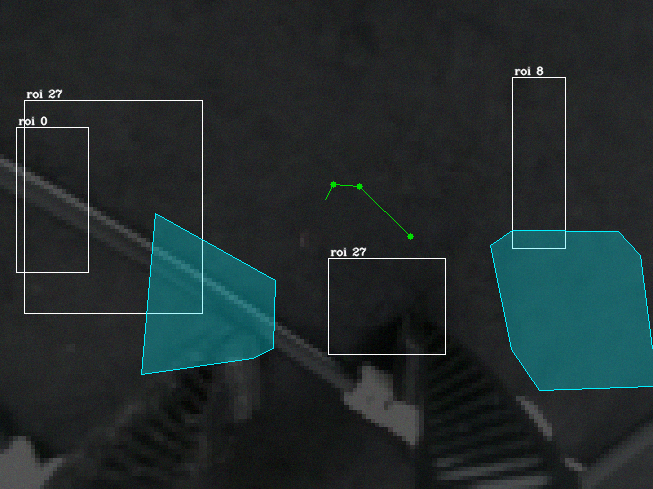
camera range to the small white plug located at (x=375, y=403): 11.9 cm
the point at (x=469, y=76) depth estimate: 10.0 cm
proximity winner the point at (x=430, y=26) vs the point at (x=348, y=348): the point at (x=430, y=26)
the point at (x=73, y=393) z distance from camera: 10.9 cm
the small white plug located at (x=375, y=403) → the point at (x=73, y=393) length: 5.6 cm
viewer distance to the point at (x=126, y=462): 8.5 cm
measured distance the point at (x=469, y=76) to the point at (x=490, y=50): 0.5 cm
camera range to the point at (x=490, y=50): 9.9 cm
